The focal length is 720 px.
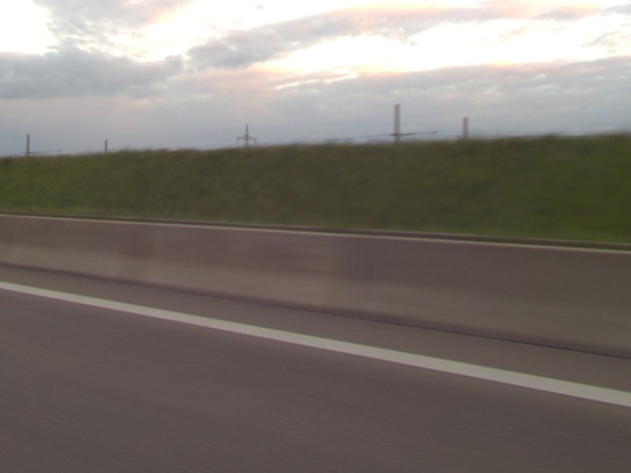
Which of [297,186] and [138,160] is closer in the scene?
[297,186]

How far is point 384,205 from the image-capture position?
32.7 metres

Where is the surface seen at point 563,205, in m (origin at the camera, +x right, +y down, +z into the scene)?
(9.39, -1.21, 28.48)

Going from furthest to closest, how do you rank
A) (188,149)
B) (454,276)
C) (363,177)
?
(188,149) > (363,177) > (454,276)

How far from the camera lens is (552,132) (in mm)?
33541

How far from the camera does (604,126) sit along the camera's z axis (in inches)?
1278

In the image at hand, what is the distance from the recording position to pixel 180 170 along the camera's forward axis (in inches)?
1754

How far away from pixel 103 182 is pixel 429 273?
142 ft

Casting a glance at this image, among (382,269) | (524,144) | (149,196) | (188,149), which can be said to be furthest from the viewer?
(188,149)

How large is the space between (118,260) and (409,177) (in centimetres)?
2525

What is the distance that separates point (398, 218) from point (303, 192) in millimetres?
6509

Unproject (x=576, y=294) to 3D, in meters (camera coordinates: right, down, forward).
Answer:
(2.21, 0.46, 6.45)

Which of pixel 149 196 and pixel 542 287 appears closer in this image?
pixel 542 287

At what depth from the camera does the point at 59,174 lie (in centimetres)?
5226

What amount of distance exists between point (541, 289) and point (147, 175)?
1622 inches

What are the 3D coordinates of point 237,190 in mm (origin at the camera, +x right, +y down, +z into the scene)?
(-4390, -2446, 39498)

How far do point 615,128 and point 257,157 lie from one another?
63.1ft

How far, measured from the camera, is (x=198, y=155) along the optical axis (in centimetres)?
4569

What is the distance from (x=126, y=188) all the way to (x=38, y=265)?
35.2m

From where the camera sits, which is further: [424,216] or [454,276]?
[424,216]

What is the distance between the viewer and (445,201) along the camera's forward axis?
31474 mm

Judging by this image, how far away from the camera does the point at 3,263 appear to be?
11.6 meters

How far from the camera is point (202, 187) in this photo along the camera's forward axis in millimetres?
41235
